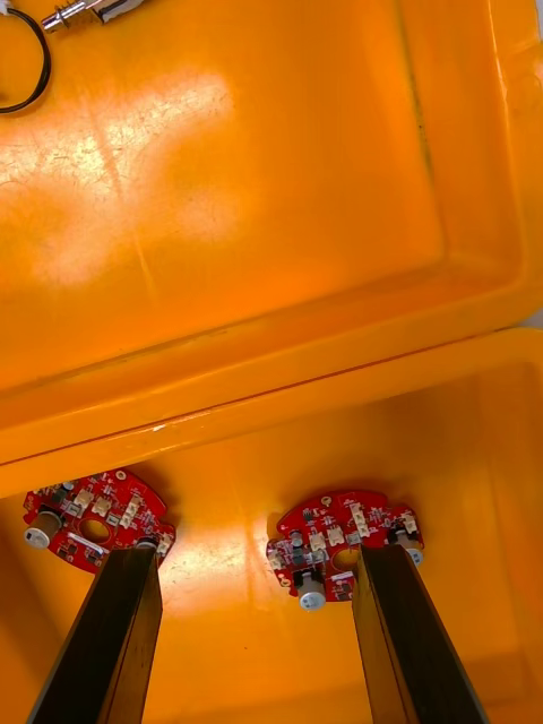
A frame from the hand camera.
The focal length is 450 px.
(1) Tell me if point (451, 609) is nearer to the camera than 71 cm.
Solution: yes
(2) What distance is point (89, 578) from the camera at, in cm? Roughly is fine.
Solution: around 29 cm
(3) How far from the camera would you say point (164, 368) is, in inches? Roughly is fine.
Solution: around 8 in
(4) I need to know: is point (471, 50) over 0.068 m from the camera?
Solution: yes
